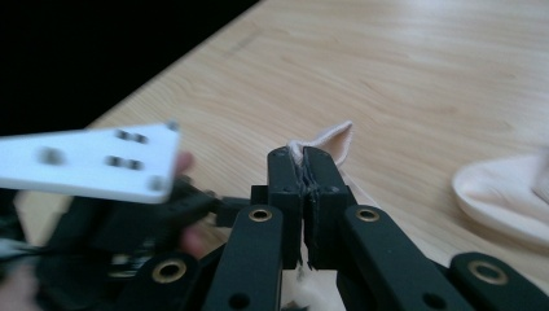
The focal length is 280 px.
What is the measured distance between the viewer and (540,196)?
0.575 ft

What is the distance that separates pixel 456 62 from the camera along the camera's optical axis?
28.7 centimetres

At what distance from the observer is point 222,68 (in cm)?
40.1

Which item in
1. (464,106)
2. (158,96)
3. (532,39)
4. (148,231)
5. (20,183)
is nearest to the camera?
(20,183)

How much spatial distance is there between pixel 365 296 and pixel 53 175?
118 mm

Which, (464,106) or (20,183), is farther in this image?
(464,106)

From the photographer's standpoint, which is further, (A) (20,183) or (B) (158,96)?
(B) (158,96)

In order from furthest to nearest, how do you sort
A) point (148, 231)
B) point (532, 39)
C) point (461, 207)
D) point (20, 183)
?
point (532, 39) → point (461, 207) → point (148, 231) → point (20, 183)

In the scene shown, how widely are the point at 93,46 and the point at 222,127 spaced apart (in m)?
0.414

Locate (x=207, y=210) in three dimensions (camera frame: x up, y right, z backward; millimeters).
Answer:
(-38, -45, -192)

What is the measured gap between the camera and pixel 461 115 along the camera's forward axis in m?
0.245

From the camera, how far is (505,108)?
23.9 centimetres

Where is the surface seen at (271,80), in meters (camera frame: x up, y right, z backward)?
(0.092, -0.003, -0.351)

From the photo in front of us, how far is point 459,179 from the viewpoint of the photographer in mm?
199

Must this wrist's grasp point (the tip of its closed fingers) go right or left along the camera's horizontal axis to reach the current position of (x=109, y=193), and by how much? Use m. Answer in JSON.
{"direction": "left", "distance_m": 0.078}

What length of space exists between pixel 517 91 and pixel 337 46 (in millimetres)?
195

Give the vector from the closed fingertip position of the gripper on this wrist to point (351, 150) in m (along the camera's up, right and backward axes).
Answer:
(0.010, 0.061, -0.140)

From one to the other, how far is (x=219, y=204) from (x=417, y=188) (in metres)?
0.149

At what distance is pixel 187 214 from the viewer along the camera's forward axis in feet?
0.582

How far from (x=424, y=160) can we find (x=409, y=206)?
46 millimetres

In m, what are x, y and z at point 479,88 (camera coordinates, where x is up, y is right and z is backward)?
(0.061, 0.190, -0.258)

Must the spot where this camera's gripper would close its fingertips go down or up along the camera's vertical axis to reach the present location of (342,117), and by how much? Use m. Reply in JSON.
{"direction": "up", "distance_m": 0.044}

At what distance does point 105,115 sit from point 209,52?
0.180 meters

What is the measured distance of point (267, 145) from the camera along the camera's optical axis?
284 millimetres

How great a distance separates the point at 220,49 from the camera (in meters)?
0.438

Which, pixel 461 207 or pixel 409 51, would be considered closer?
pixel 461 207

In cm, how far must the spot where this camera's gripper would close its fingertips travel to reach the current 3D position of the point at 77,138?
10.0
